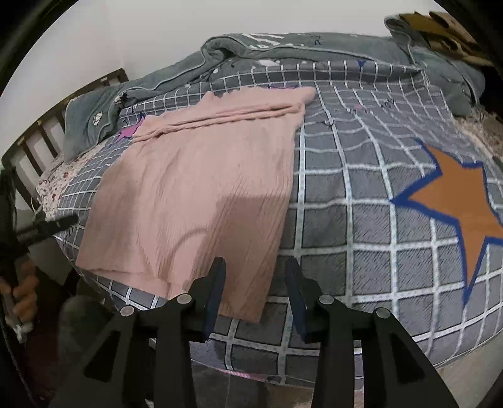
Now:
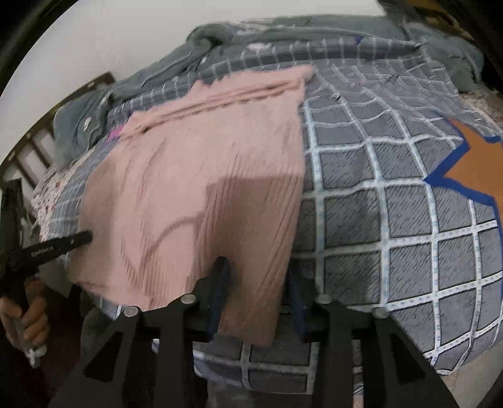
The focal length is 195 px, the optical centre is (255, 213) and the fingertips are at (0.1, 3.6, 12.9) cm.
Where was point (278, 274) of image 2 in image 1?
[267, 272]
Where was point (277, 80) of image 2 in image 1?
[280, 102]
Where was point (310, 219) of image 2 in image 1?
[291, 224]
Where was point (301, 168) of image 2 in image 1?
[289, 186]
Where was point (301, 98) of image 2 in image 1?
[300, 122]
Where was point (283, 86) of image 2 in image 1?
[285, 109]
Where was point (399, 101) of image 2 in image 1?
[385, 129]
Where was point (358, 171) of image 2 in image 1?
[333, 190]
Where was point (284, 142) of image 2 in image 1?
[278, 164]
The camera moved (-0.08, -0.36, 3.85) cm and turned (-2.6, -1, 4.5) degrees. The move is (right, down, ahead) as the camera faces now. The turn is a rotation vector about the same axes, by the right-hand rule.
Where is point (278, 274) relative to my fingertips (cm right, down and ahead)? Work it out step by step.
Same point in image 1: (267, 272)
Lens distortion: too large to triangulate
Estimated depth ≈ 9.6 cm
Right of the camera = (x - centre x) * depth / focal length = (278 - 255) * 9.6 / 195 = 1.1 cm
Down from the camera = (y - centre y) * depth / focal length = (274 - 213) * 9.6 / 195 = 3.0 cm
From the fingertips = (right, down, depth) - fingertips = (1.1, 3.0, 9.6) - (0.1, 3.6, 12.9) = (1.0, -0.6, -3.3) cm
Between the fingers? maybe
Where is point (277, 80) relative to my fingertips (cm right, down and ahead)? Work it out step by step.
Same point in image 1: (280, 102)
Lens distortion: too large to triangulate
Estimated depth ≈ 23.7 cm
Right of the camera ≈ 3.3 cm
Down from the camera ≈ -19.8 cm
From the fingertips = (right, down, depth) - fingertips = (3.3, -19.8, 23.7) - (0.1, 3.6, 12.9) = (3.2, -23.4, 10.8) cm
Between the fingers? no
